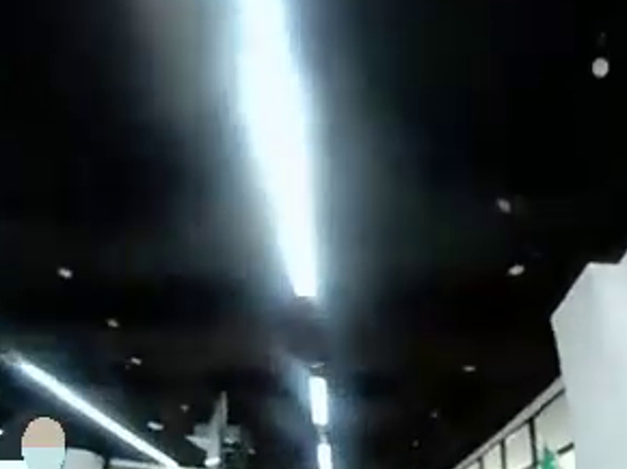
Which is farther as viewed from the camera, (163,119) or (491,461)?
(491,461)

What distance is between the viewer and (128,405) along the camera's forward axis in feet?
15.886

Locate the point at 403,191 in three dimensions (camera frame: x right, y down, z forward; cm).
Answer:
(50.8, -25.3, 257.8)

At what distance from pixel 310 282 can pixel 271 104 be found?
1344 mm

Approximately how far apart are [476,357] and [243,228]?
2.573 meters

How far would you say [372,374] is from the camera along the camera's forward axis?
13.791ft

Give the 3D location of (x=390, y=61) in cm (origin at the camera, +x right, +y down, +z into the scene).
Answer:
(36.0, -79.6, 198.3)

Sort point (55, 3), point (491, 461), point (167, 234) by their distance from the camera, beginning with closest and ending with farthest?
point (55, 3)
point (167, 234)
point (491, 461)

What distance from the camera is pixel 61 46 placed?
5.971 feet

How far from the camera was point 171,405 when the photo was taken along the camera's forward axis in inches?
188.63

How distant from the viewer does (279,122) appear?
6.565 ft

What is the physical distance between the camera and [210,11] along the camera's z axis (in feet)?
5.894

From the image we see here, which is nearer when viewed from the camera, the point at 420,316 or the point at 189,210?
the point at 189,210

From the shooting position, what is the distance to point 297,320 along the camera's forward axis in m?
3.535

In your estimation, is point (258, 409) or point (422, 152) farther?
point (258, 409)

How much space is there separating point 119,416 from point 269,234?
382.2 centimetres

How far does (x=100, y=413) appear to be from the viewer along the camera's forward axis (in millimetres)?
4951

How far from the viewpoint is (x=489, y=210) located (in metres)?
2.666

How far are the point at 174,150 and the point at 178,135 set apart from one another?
4.15 inches

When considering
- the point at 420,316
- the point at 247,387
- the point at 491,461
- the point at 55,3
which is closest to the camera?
the point at 55,3

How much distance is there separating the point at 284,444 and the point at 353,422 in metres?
1.084

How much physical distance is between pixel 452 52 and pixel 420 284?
1.732 meters

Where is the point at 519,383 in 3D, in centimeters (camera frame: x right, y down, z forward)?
(226.1, 148.9, 440.3)
